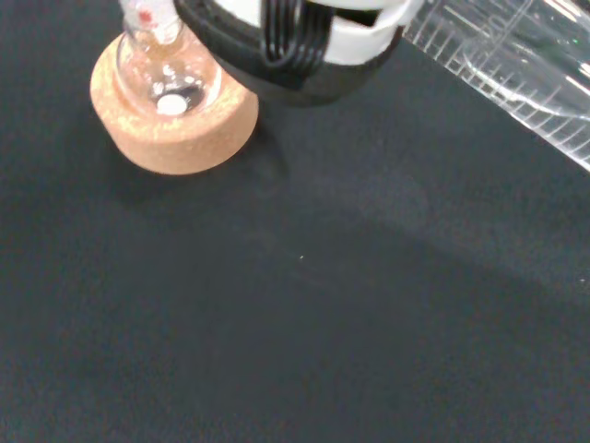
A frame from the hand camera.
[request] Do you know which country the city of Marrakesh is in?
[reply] Marrakesh is in Morocco.
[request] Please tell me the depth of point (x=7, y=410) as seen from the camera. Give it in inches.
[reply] About 9.4 inches.
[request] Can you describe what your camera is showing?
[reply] A round-bottomed glass flask sits in a cork ring at the upper left, with part of a black and white gripper at the top and a wire rack with clear items at the upper right, all on a dark surface.
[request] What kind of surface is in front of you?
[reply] A plain, dark, matte surface.
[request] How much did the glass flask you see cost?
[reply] I can't tell its price from the picture.
